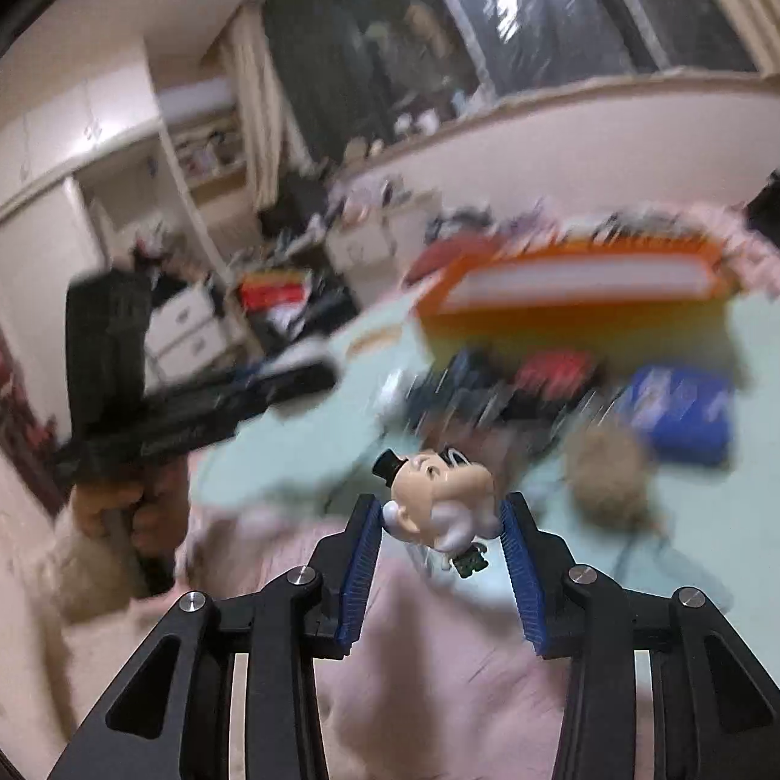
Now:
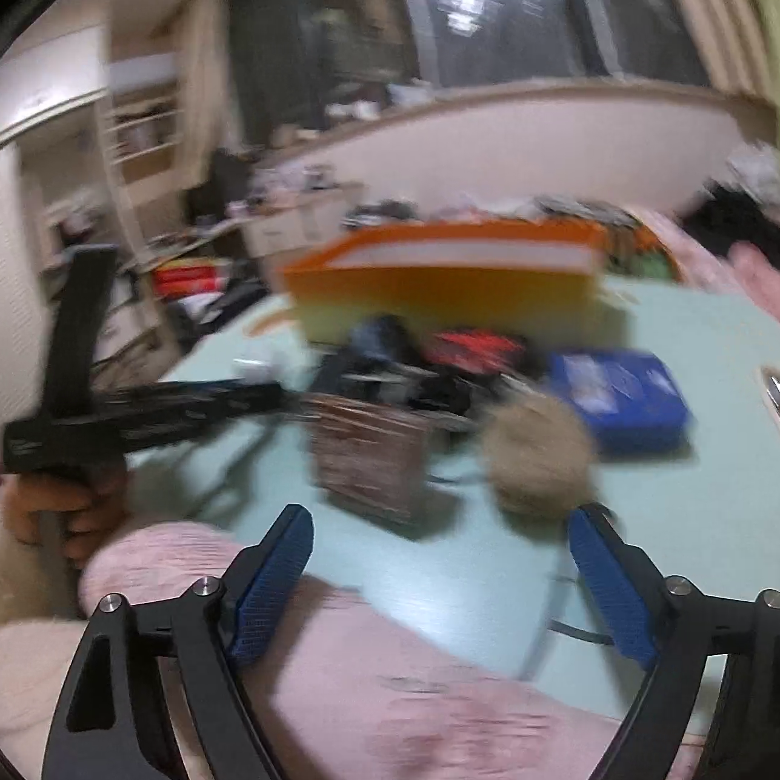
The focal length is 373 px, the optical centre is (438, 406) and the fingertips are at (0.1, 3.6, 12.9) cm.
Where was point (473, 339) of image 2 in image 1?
[559, 365]
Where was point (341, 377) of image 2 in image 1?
[448, 401]
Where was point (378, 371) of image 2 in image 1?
[481, 394]
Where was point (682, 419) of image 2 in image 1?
[732, 436]
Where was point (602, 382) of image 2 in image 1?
[667, 401]
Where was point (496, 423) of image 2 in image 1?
[576, 443]
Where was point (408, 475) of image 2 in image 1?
[505, 487]
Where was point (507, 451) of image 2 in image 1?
[582, 467]
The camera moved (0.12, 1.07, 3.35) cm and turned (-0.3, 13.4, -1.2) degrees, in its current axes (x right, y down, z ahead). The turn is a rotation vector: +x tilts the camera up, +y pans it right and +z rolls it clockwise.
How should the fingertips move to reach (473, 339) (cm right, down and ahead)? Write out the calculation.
Match in image 1: (559, 365)
Lens distortion: small
With the camera's turn undone = (559, 365) rotated by (0.3, -13.4, 1.2) degrees = (469, 366)
Shift in y = 366 - 339 = 27 px
Pixels from centre = 366 - 406 = -40 px
Depth = (focal length × move down - pixels from centre × move ahead) / shift = (373 × 1.07 - (-40) × 3.35) / 27 = (399.11 - (-134)) / 27 = 533.11 / 27 = 19.7 cm
Right of the camera = (x - centre x) × depth / focal length = (473 - 438) × 19.7 / 373 = 1.8 cm
Down from the camera = (y - centre y) × depth / focal length = (339 - 406) × 19.7 / 373 = -3.5 cm
Offset = (right, down, depth) - fingertips = (1.8, -3.5, 19.7) - (0.1, 3.6, 12.9) = (1.7, -7.1, 6.8) cm
Between the fingers? no
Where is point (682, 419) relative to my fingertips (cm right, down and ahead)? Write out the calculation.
Match in image 1: (732, 436)
Lens distortion: too large to triangulate
Depth by eye ≈ 14.2 cm
Right of the camera ≈ 10.9 cm
Down from the camera ≈ 0.6 cm
Offset = (right, down, depth) - fingertips = (10.9, 0.6, 14.2) - (0.1, 3.6, 12.9) = (10.8, -3.0, 1.3) cm
Between the fingers? no
